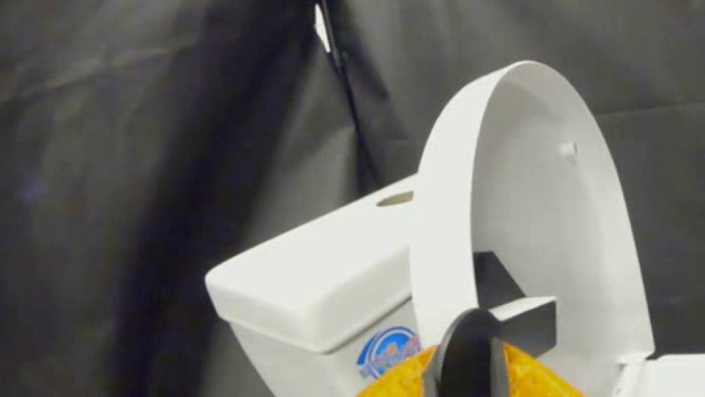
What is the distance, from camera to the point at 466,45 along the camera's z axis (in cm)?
59.0

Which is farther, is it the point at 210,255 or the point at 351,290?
the point at 210,255

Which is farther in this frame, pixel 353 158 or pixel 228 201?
pixel 353 158

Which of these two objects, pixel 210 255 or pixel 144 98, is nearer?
pixel 144 98

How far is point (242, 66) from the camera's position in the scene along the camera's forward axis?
19.69 inches

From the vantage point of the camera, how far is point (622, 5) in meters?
0.461

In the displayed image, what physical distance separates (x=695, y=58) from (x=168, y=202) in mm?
726

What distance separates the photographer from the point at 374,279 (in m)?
0.231

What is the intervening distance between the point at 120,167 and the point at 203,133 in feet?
0.380

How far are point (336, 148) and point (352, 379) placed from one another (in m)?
0.447

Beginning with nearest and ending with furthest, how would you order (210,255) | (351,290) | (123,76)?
(351,290) < (123,76) < (210,255)

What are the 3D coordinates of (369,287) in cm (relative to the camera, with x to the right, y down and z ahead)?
(0.8, 5.6, 22.9)

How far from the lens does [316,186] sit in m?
0.592

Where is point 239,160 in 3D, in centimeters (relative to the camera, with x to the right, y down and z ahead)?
(-14.3, -5.1, 51.7)

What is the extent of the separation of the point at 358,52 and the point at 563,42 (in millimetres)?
318

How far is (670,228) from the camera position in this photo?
1.756 feet

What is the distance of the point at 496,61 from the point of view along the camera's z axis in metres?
0.580

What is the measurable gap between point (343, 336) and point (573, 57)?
0.551m

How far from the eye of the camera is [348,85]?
2.191ft

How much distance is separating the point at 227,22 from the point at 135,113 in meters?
0.175

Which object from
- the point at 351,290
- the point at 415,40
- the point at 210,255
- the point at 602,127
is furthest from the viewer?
the point at 415,40

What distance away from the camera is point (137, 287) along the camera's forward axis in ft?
1.279

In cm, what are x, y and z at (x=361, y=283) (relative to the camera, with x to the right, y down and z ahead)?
(0.3, 5.2, 22.5)
